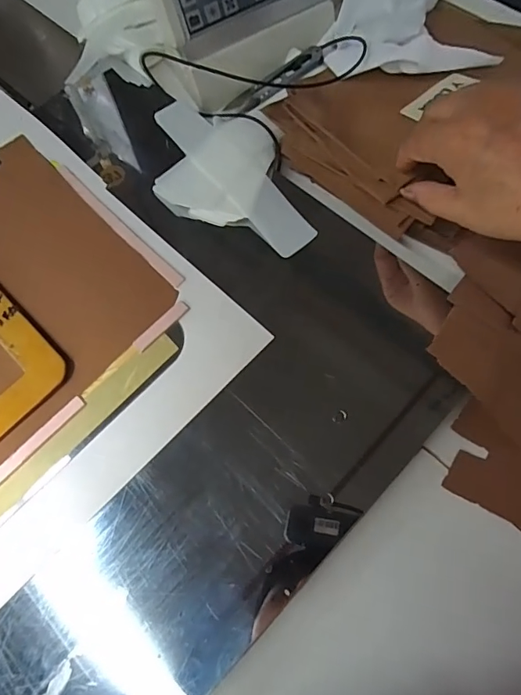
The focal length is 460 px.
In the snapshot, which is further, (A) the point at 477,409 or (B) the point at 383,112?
(B) the point at 383,112

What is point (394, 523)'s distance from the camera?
0.980ft

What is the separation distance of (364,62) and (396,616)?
1.353ft

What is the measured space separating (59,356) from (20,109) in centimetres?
26.4

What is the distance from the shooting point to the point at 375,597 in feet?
0.94

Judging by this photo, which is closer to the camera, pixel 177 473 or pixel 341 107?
pixel 177 473

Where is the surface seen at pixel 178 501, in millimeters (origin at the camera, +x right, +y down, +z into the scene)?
(-53, 100, 298)

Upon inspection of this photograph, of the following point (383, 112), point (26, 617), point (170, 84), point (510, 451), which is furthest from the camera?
point (170, 84)

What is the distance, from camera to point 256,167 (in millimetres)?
375

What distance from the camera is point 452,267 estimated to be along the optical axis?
35.3 cm

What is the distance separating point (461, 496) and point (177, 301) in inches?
9.51

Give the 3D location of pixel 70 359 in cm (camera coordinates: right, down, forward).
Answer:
(-13.7, 0.9, 33.2)

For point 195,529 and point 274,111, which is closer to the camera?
point 195,529

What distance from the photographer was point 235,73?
0.42 metres

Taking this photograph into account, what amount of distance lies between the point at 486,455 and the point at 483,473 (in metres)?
0.01

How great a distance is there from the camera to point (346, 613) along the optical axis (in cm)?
28.3

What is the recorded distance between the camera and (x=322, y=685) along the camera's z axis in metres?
0.27

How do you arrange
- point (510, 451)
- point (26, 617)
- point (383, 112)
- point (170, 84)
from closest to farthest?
point (26, 617) → point (510, 451) → point (383, 112) → point (170, 84)

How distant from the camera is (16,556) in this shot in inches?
11.58

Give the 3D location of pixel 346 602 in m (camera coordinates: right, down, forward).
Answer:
(0.053, 0.158, 0.286)

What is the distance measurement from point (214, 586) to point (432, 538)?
5.52 inches

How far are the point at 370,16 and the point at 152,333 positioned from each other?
34.5cm

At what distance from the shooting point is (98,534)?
0.30 meters
